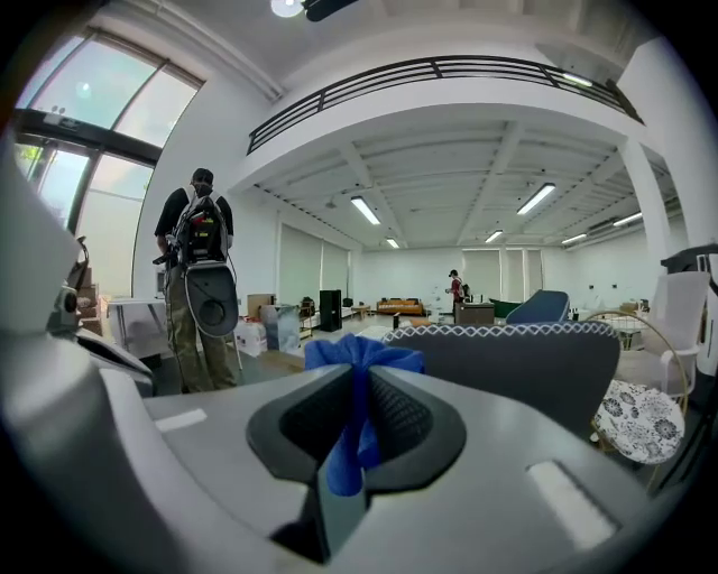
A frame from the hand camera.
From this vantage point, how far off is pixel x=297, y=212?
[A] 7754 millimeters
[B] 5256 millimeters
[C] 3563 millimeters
[C]

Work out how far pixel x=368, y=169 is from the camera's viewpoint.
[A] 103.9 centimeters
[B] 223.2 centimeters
[B]

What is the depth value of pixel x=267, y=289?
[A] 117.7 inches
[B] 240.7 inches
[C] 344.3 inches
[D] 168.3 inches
[A]

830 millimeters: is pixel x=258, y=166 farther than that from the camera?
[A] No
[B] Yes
[B]

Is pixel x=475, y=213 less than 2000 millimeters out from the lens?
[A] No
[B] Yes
[A]

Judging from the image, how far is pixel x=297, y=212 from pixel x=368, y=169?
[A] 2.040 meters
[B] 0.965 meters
[A]

